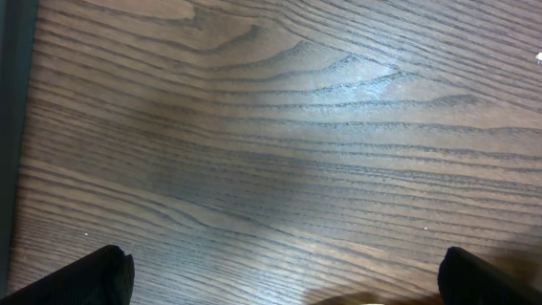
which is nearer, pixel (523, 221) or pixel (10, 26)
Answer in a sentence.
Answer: Depth-wise, of pixel (523, 221) and pixel (10, 26), the nearer is pixel (10, 26).
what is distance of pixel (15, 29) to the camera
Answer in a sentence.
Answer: The scene depth at pixel (15, 29) is 167 millimetres.
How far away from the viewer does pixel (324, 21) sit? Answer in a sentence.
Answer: The z-distance from the camera to pixel (324, 21) is 189 millimetres.
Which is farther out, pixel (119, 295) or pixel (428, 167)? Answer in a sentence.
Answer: Between pixel (428, 167) and pixel (119, 295), the one that lies farther from the camera is pixel (428, 167).
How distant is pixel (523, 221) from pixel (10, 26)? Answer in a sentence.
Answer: The direct distance between pixel (10, 26) and pixel (523, 221) works out to 337 millimetres.
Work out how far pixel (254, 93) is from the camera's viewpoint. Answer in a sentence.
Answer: The distance from the camera to pixel (254, 93) is 197 millimetres.
